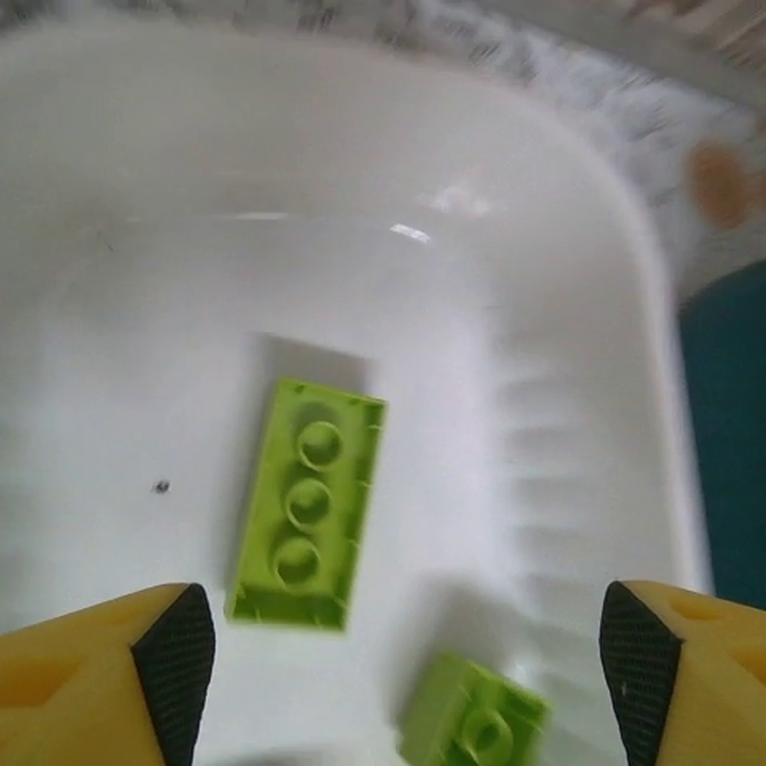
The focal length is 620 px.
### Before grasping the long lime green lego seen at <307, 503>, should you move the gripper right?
No.

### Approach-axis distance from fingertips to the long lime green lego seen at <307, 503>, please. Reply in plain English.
The long lime green lego seen at <307, 503>: 2.7 inches.

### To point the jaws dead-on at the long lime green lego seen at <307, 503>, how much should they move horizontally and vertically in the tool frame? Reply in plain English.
The alignment correction needed for the long lime green lego seen at <307, 503> in the end effector's frame is 1.0 inches left and 1.2 inches down.

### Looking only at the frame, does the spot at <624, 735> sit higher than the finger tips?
No.

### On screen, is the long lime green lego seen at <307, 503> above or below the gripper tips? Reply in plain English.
The long lime green lego seen at <307, 503> appears above the gripper tips in the image.

